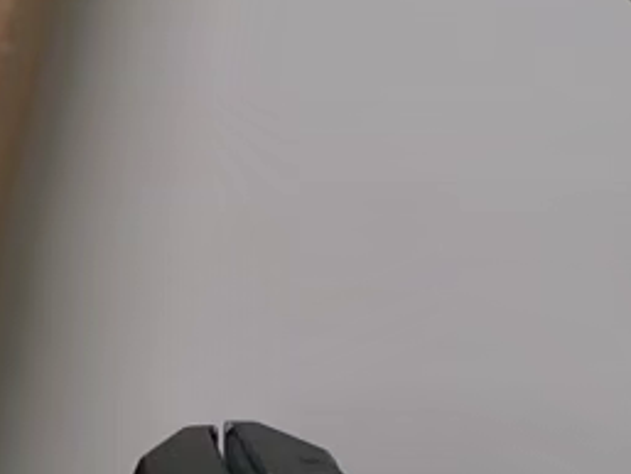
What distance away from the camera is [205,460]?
0.080 metres

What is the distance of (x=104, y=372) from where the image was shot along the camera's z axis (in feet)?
0.415

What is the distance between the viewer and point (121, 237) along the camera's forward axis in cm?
14.2

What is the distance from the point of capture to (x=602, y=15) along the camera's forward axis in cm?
20.2
